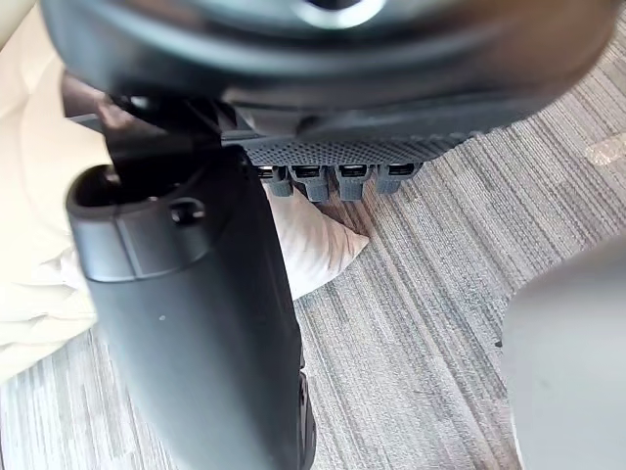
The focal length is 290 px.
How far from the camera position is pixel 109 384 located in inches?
36.95

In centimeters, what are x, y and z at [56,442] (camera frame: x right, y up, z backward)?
(-93.6, -71.8, -101.4)

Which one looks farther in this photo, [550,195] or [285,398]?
[550,195]

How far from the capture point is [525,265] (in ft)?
1.77

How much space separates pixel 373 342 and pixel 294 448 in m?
0.59

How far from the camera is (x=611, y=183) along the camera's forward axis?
504mm

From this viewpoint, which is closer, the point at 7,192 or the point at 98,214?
the point at 98,214

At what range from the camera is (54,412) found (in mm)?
1037

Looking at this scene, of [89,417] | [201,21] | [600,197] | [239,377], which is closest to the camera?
[201,21]

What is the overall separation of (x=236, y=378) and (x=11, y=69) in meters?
0.93

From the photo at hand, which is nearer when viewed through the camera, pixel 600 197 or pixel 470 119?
pixel 470 119

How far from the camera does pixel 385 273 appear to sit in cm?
64.0

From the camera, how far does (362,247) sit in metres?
0.67

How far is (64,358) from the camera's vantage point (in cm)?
105.2

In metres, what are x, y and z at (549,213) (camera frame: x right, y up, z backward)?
(0.415, 0.046, -0.535)

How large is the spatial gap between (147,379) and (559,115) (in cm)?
73.6

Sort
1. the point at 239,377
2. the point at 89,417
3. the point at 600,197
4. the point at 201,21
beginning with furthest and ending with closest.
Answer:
the point at 89,417 > the point at 600,197 > the point at 239,377 > the point at 201,21

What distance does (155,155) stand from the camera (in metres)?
0.05

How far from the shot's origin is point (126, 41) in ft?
0.14

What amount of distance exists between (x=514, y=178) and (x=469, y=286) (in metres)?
0.22

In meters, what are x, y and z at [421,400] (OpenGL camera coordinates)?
(0.197, -0.316, -0.579)

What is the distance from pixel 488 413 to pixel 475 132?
636 mm

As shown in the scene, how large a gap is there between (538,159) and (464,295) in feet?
0.95
